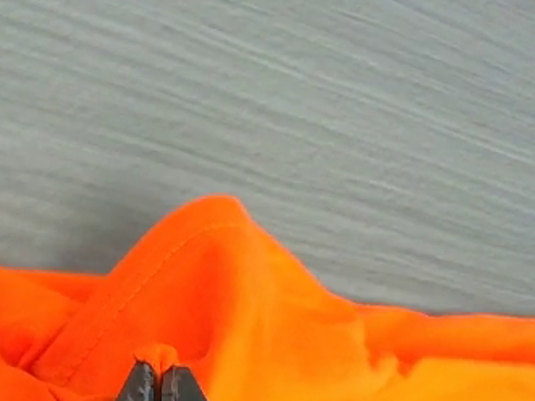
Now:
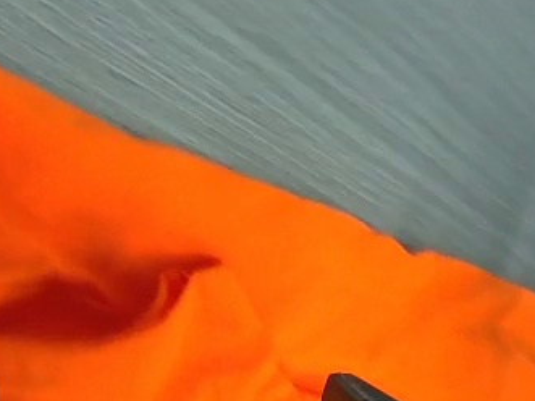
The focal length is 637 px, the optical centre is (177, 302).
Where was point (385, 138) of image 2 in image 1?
[378, 280]
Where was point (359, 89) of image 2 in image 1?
[336, 247]
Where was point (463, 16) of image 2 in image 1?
[417, 149]
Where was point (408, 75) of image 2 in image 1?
[380, 217]
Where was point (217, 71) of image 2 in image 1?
hidden
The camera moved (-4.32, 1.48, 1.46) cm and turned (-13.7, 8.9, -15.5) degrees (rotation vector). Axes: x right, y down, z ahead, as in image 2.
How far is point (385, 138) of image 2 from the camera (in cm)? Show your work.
In image 1: (378, 280)
Lens distortion: small
Without the rotation = (378, 280) rotated by (13.7, -8.9, 15.5) degrees = (297, 170)
Shift in x = 297 - 385 = -88 px
Pixels from centre = 297 - 177 = 120 px
Depth = (focal length · move right - pixels from centre · move ahead) / shift = (637 · (-4.32) - 120 · 1.46) / (-88) = (-2751.84 - 175.2) / (-88) = -2927.04 / (-88) = 33.3 cm
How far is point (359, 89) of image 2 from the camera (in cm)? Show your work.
In image 1: (336, 247)
Lens distortion: small
Without the rotation = (336, 247) rotated by (13.7, -8.9, 15.5) degrees = (269, 126)
Shift in x = 269 - 359 = -90 px
Pixels from centre = 269 - 177 = 92 px
Depth = (focal length · move right - pixels from centre · move ahead) / shift = (637 · (-4.32) - 92 · 1.46) / (-90) = (-2751.84 - 134.32) / (-90) = -2886.16 / (-90) = 32.1 cm
